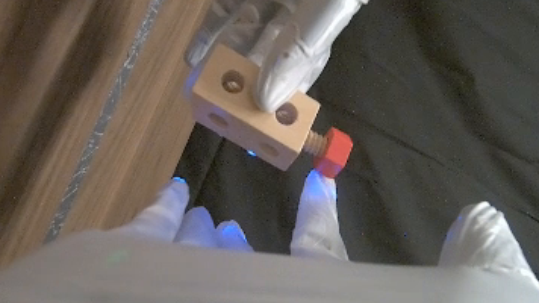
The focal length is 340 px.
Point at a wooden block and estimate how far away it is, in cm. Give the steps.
Pixel: (227, 112)
Edges: (194, 74), (304, 138)
Apparent size = sqrt((304 - 194)^2 + (138 - 74)^2) = 127 px
Real size: about 5.9 cm
Depth = focal length * real size / apparent size = 340 * 5.9 / 127 = 15.8 cm
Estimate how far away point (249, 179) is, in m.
0.59
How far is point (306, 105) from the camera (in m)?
0.17
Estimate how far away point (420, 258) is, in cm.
62.1
